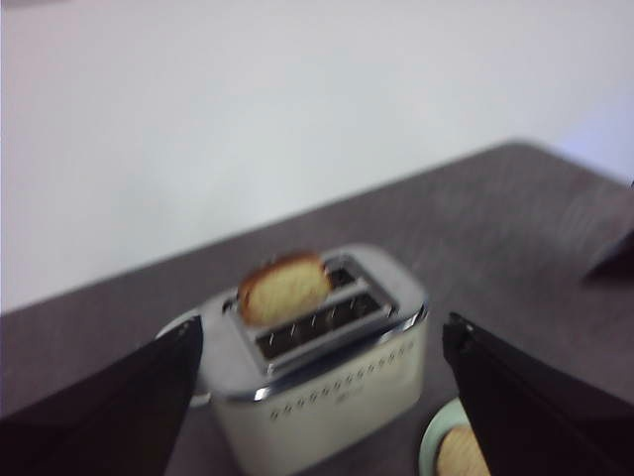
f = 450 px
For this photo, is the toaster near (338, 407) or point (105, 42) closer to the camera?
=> The toaster near (338, 407).
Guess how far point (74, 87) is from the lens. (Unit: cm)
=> 66.1 centimeters.
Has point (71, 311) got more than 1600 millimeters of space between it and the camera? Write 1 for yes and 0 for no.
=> 0
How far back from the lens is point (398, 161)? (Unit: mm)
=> 1008 millimeters.
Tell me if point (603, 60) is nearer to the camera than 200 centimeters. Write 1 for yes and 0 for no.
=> 1
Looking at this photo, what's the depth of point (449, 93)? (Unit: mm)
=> 963 millimeters.
